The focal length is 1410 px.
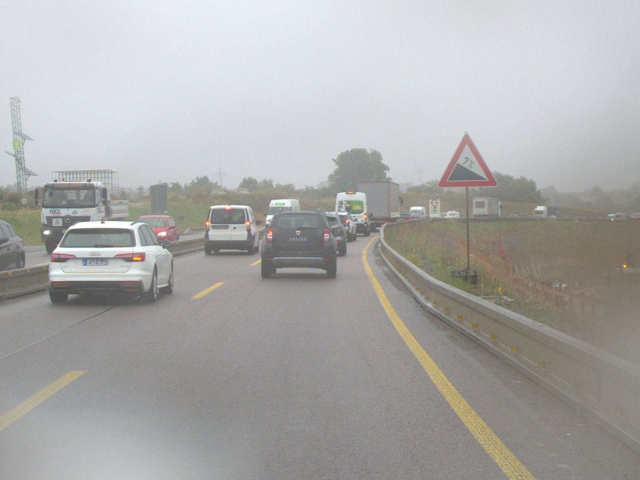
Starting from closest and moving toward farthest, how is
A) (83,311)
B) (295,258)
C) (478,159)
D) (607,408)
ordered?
1. (607,408)
2. (83,311)
3. (478,159)
4. (295,258)

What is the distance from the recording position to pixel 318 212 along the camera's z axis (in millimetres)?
27113

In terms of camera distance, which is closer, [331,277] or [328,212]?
[328,212]

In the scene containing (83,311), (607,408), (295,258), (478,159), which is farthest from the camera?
(295,258)

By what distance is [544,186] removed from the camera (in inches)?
1054

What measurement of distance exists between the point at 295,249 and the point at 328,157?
19.9 feet

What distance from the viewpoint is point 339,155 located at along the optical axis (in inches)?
1066

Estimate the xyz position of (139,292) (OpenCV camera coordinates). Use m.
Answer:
(-2.91, 0.84, 22.72)

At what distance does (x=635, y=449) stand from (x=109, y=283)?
14670 mm

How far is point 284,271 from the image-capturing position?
33.2 meters

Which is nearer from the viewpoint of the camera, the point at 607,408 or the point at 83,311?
the point at 607,408

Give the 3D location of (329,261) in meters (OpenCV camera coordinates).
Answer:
(0.22, 0.50, 32.70)

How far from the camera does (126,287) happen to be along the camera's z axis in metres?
22.6

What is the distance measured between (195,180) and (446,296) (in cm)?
446

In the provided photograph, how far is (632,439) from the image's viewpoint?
931 centimetres

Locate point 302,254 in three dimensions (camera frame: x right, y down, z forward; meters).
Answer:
(-0.40, 0.34, 32.77)

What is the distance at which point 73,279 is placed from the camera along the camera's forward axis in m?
22.6

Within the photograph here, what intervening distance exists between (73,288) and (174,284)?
5.31ft

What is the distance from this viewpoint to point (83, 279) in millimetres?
22607

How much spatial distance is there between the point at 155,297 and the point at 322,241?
33.5ft

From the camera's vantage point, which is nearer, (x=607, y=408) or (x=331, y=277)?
(x=607, y=408)

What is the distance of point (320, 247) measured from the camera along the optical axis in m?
32.6

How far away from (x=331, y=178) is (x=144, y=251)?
542cm
